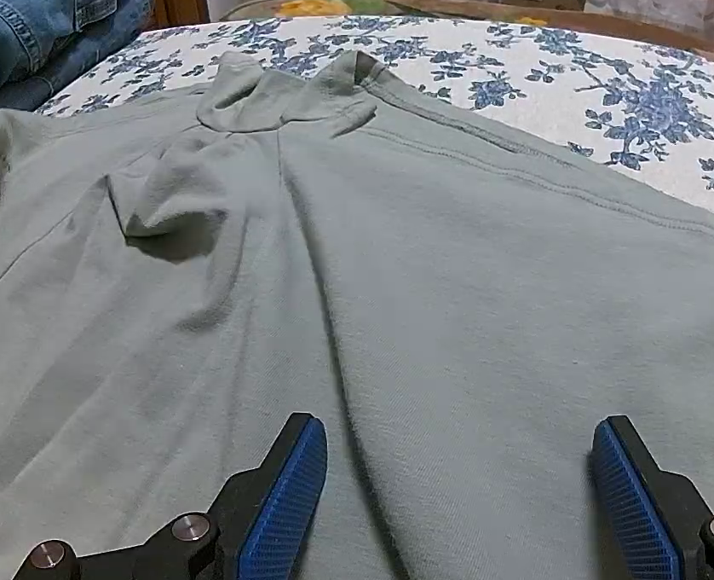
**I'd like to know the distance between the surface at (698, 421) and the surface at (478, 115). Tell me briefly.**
Just about 170 millimeters.

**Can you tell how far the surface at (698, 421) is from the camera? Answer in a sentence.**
It's about 112 millimeters away.

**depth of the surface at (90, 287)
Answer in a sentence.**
I'd say 177 millimeters.

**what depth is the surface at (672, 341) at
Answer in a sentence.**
That's 129 millimeters.

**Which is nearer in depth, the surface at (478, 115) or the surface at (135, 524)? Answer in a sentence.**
The surface at (135, 524) is closer.

